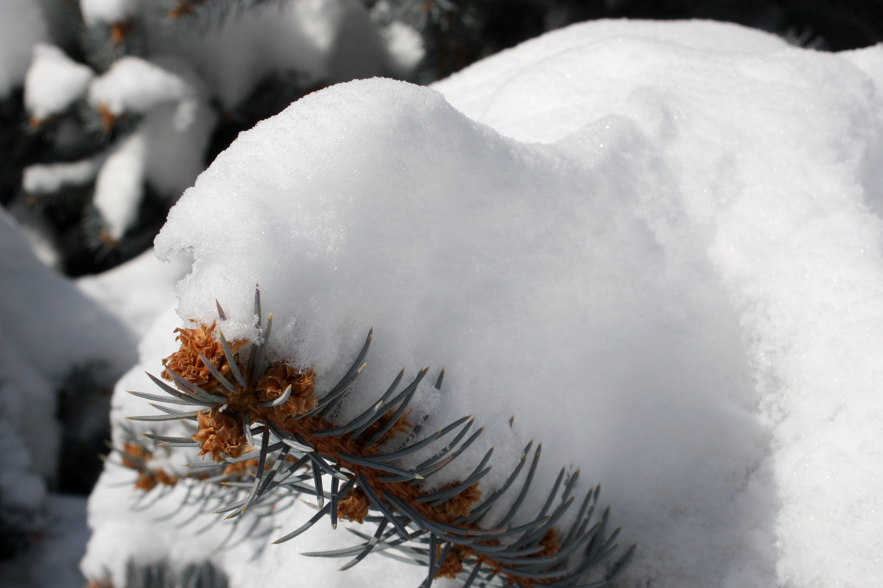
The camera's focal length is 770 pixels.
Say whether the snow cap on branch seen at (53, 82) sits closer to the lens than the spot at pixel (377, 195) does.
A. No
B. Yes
A
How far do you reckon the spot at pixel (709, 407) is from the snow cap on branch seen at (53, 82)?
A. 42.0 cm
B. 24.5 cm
A
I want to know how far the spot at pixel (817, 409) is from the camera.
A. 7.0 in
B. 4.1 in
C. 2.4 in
A
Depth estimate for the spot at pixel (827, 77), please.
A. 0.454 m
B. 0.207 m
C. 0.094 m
B
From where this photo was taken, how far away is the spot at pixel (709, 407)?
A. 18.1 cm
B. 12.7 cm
A
